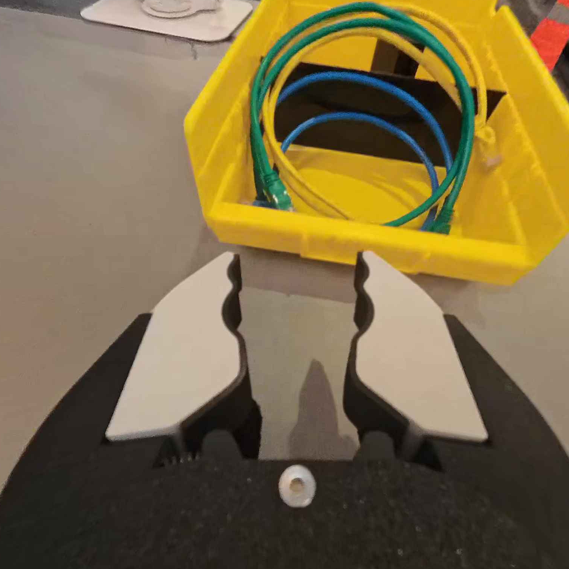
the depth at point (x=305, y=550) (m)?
0.043 meters
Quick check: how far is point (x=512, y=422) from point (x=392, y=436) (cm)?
2.5 centimeters
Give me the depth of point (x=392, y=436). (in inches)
2.6 inches
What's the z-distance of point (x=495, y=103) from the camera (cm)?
23.1 centimeters
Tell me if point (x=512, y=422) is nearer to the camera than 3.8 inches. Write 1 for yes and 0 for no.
1
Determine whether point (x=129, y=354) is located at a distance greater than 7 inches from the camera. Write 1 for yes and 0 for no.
0
